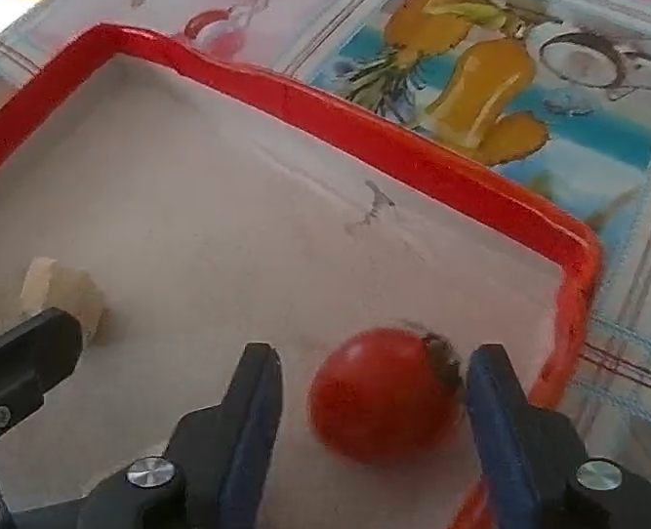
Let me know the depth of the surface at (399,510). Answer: The surface at (399,510) sits about 13.6 cm away.
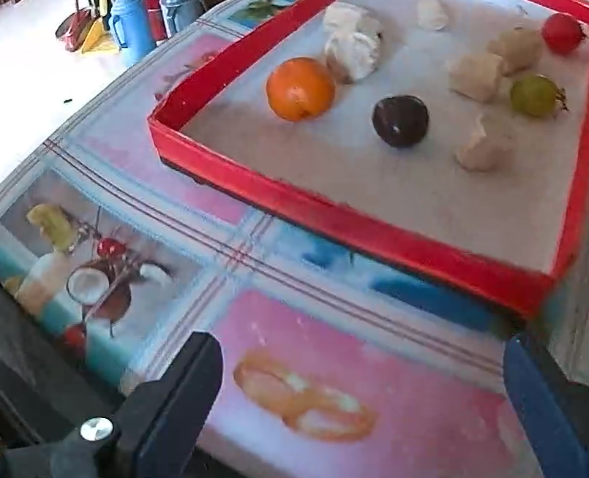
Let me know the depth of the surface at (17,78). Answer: The surface at (17,78) sits about 185.8 cm away.
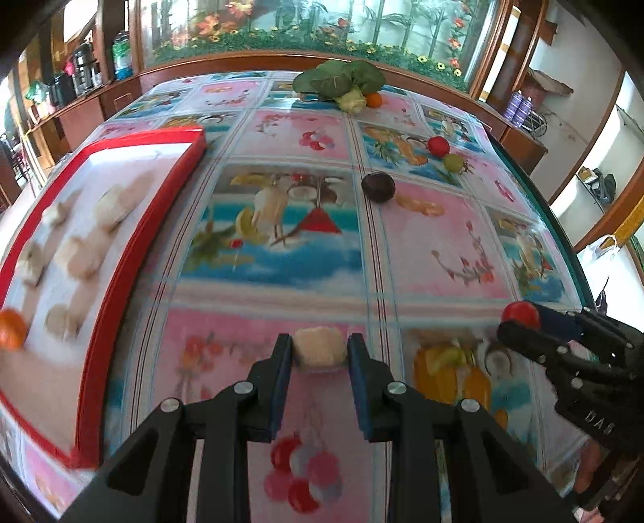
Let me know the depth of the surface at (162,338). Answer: The surface at (162,338) sits about 12.1 cm away.
